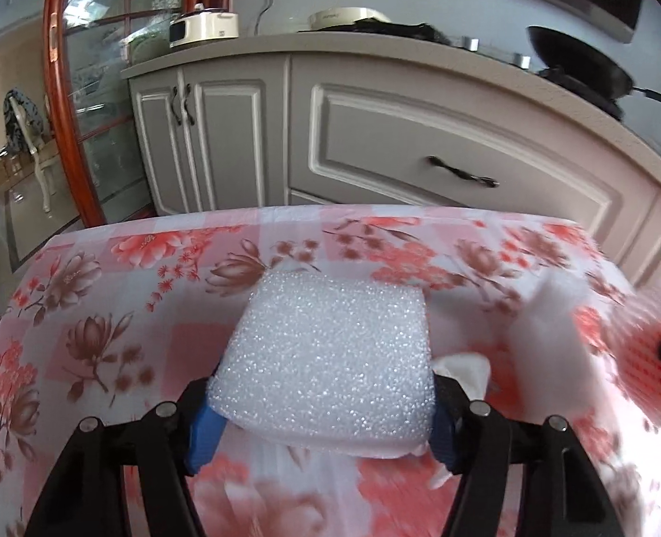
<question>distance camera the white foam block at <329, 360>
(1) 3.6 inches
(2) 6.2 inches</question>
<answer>1</answer>
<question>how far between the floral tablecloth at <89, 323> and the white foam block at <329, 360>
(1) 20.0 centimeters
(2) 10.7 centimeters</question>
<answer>1</answer>
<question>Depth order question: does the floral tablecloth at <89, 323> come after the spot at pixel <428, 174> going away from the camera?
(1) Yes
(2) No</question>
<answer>2</answer>
